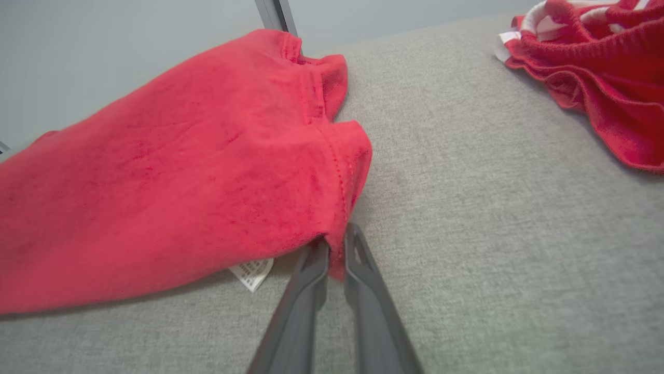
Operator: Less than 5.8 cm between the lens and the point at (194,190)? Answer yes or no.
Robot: no
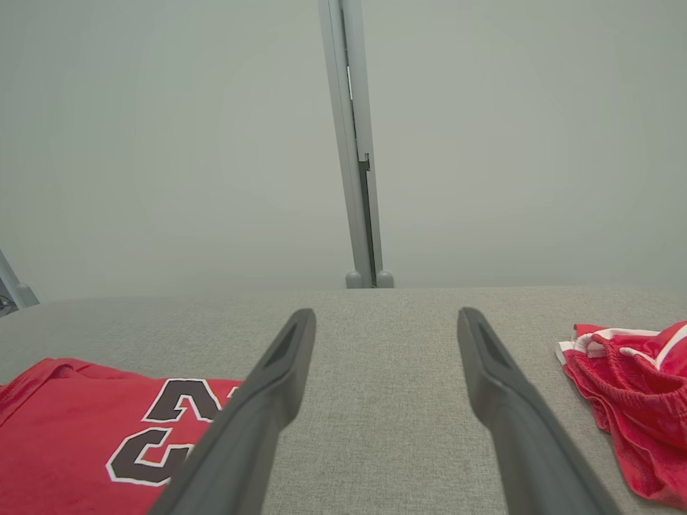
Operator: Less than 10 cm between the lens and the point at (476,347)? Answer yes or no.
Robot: yes
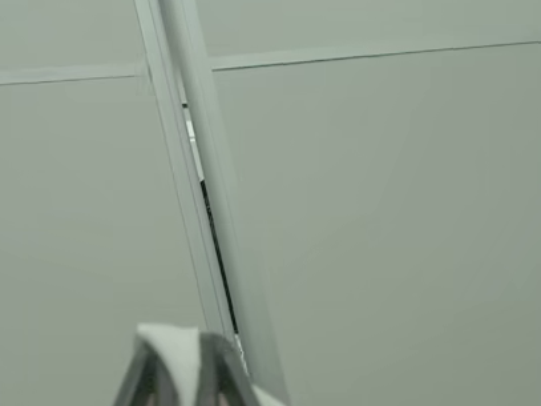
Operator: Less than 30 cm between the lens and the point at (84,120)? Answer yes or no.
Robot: no
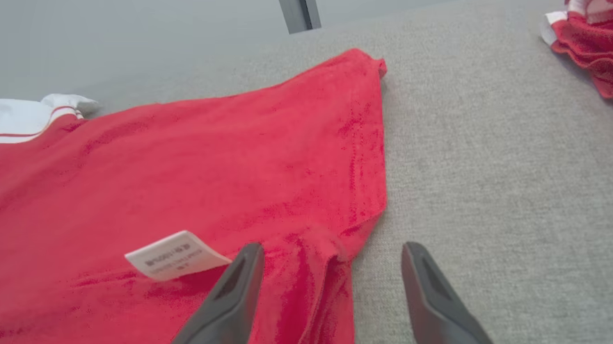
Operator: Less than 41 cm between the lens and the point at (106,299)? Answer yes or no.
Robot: yes
